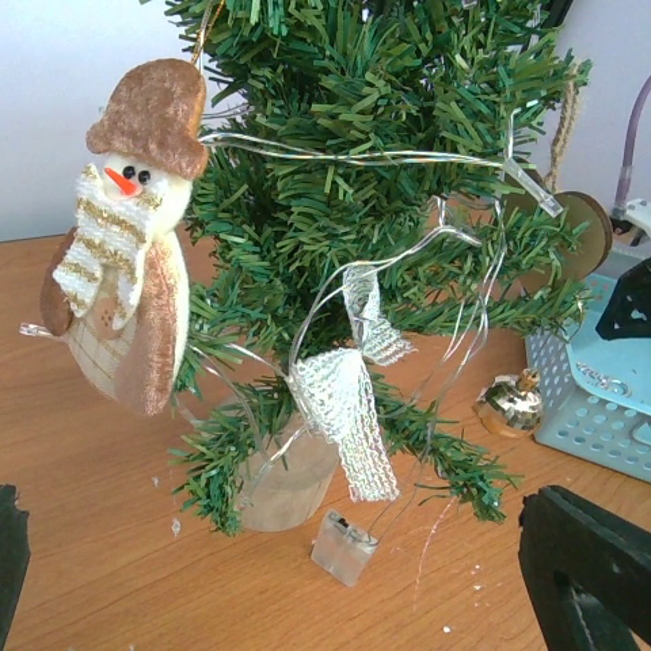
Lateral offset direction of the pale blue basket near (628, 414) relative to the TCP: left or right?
right
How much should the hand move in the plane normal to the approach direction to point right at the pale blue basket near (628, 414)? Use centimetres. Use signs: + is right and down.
(27.9, 16.3)
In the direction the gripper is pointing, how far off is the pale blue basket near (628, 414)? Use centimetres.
27.7
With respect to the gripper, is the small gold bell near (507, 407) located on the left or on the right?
right
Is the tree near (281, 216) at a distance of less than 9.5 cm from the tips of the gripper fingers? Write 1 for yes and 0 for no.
0
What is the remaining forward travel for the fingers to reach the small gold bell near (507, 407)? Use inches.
7.3
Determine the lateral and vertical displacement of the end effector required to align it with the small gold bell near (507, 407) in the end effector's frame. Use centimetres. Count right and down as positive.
(13.4, 9.7)
